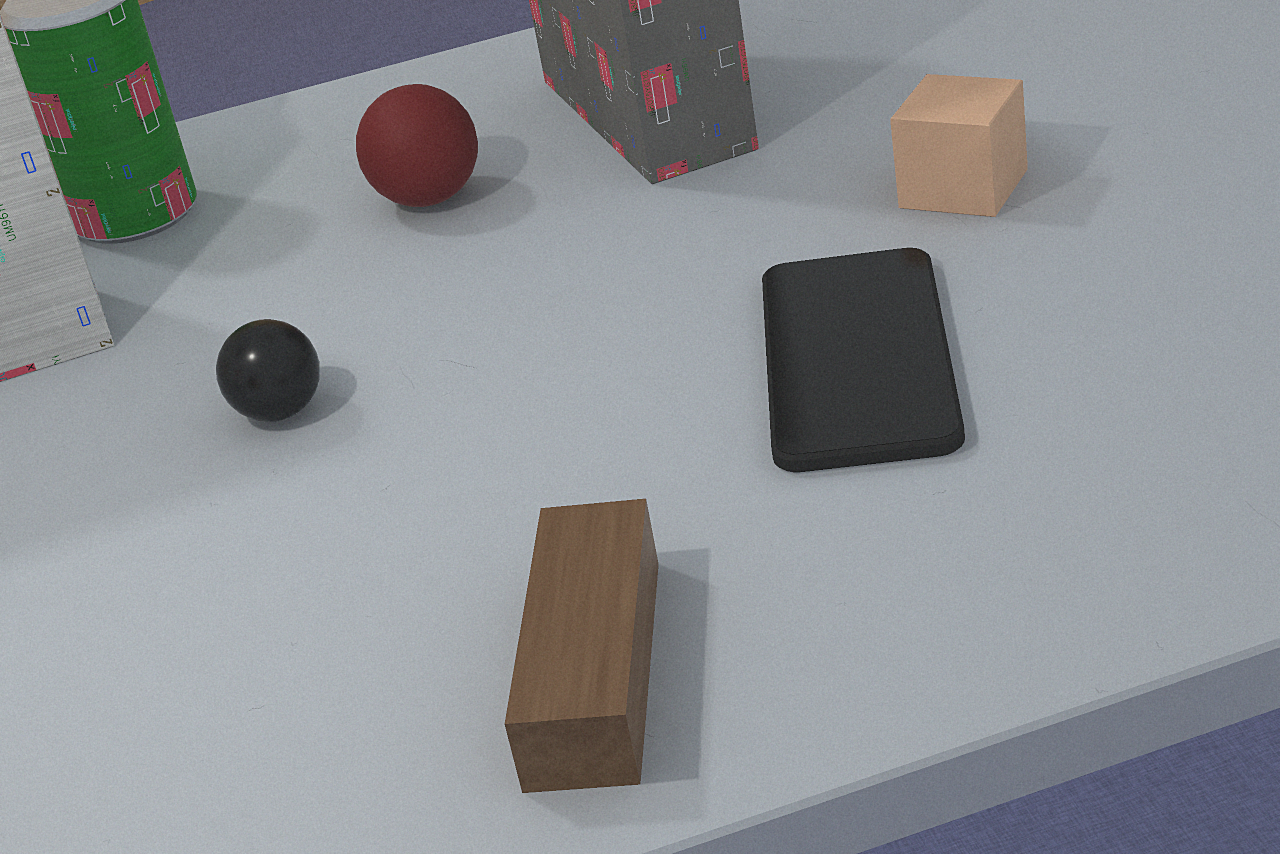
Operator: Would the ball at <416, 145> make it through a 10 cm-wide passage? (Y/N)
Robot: Y
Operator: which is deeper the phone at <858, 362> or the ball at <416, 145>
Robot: The ball
